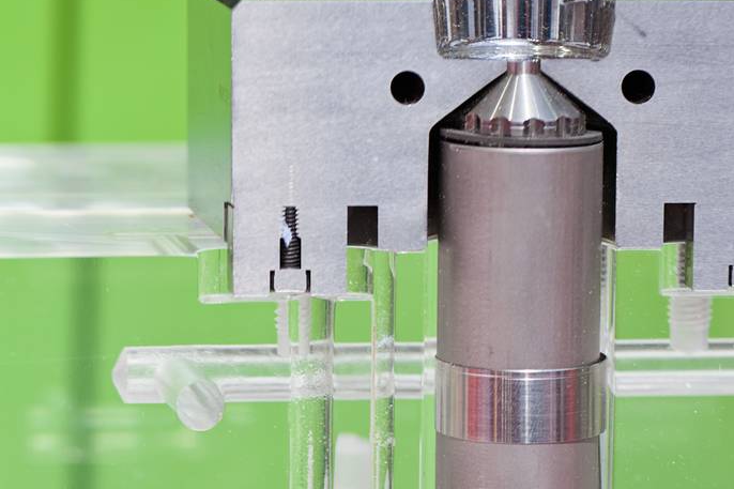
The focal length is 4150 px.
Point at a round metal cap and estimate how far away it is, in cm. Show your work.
Pixel: (522, 24)
Edges: (437, 24), (613, 26)
Size in pixels = sqrt((613 - 437)^2 + (26 - 24)^2) = 176 px
True size ≈ 2.8 cm
Depth = focal length * true size / size in pixels = 4150 * 2.8 / 176 = 66.0 cm
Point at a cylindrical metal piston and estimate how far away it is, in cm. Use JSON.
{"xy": [516, 409], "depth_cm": 66.5}
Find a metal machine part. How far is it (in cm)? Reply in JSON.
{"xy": [442, 72], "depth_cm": 65.1}
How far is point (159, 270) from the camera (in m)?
0.685
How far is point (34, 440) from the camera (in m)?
0.692
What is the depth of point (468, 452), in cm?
66.9
